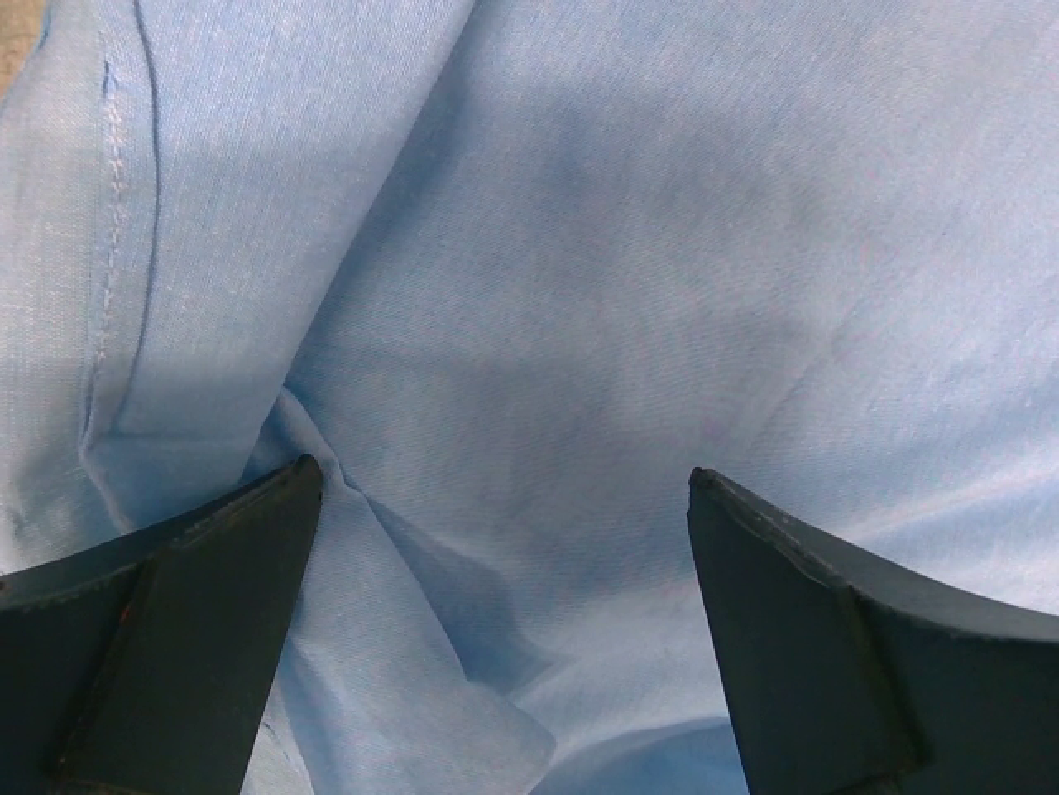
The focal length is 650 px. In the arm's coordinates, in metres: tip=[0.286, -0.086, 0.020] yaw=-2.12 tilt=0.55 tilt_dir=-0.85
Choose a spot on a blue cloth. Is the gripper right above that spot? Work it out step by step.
Blue cloth: pixel (523, 260)
Where the gripper would land: (493, 449)
Error right in the image ≈ 0.006 m
Error up in the image ≈ 0.048 m
Image right, in the arm's axes = (cos(yaw), sin(yaw)) = (cos(-2.12), sin(-2.12)) = (-0.522, -0.853)
Image up, in the arm's axes = (-sin(yaw), cos(yaw)) = (0.853, -0.522)
Move = error right × image right + error up × image up = 0.006 × (-0.522, -0.853) + 0.048 × (0.853, -0.522) = (0.038, -0.030) m
New position = tip + move = (0.286, -0.086) + (0.038, -0.030) = (0.324, -0.116) m
Length of the move = √(0.038² + (-0.030)²) = 0.048 m
Lined up (within 0.02 m)? 0.048 ≥ 0.02, so no
